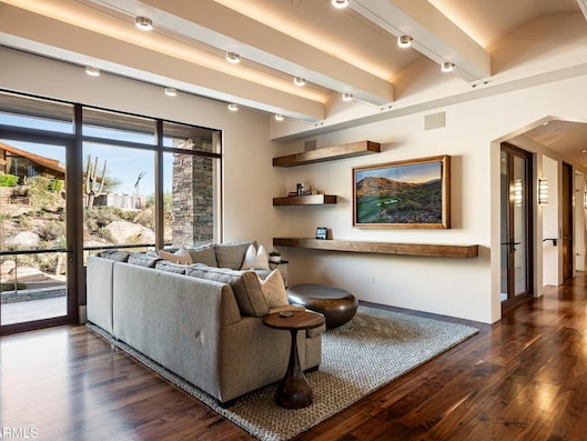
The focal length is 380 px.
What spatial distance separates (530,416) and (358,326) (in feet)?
7.26

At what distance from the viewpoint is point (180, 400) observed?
2.83 metres

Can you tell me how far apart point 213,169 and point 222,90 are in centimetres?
176

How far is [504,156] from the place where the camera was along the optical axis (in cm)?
548

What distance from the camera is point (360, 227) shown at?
5.88 metres

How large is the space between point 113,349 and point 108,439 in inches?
68.5

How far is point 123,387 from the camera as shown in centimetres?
306

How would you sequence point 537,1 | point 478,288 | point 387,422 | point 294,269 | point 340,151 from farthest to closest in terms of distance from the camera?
point 294,269 → point 340,151 → point 478,288 → point 537,1 → point 387,422

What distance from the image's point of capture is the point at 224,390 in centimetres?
263

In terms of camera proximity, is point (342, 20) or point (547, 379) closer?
point (547, 379)

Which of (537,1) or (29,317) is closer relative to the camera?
(537,1)

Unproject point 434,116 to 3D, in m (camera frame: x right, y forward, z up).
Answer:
(1.89, 5.02, 1.40)

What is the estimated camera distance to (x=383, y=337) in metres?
4.09

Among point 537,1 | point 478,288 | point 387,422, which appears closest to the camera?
point 387,422

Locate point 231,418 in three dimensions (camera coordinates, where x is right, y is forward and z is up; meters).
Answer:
(-0.40, 2.54, -1.29)

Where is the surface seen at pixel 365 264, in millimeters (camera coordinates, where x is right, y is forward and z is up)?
(1134, 5928, -692)

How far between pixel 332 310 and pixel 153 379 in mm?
1834

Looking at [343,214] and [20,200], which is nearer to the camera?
[20,200]

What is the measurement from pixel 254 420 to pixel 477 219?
3577 millimetres

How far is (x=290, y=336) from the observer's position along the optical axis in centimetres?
303

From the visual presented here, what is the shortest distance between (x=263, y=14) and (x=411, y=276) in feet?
12.4

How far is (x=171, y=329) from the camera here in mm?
3145

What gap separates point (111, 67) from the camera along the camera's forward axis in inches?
161
